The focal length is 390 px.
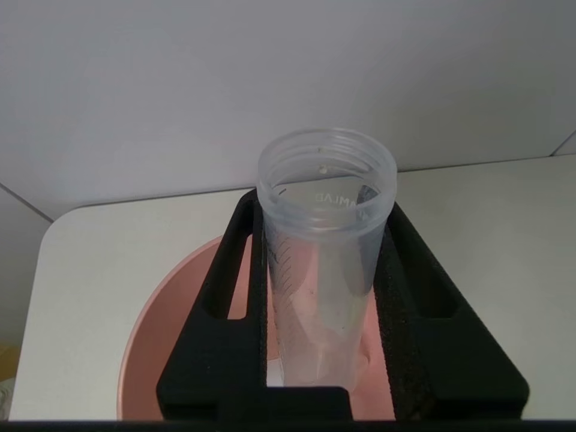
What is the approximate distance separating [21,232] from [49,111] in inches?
6.72

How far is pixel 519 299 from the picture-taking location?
25.9cm

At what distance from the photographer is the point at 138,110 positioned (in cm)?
20.7

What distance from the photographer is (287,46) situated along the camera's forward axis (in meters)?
0.18

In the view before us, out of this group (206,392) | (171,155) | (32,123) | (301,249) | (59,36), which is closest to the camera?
(206,392)

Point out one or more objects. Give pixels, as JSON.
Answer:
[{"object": "empty clear test tube", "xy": [323, 252]}]

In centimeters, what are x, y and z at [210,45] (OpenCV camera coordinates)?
(-3.5, -7.7, 17.4)

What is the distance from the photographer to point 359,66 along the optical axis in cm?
19.6

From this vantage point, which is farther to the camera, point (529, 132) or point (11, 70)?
point (529, 132)

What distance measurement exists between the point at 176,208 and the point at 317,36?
171 mm

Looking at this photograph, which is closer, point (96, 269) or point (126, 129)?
point (126, 129)

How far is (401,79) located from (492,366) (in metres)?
0.17

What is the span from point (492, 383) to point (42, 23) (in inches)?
7.58

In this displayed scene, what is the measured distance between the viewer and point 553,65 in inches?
8.29

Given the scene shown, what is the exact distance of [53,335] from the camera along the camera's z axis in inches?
10.20

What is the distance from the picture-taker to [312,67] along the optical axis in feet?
0.63

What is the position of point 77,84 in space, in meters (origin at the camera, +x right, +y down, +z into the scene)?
(-0.102, -0.064, 0.184)

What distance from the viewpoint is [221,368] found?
6.8 centimetres
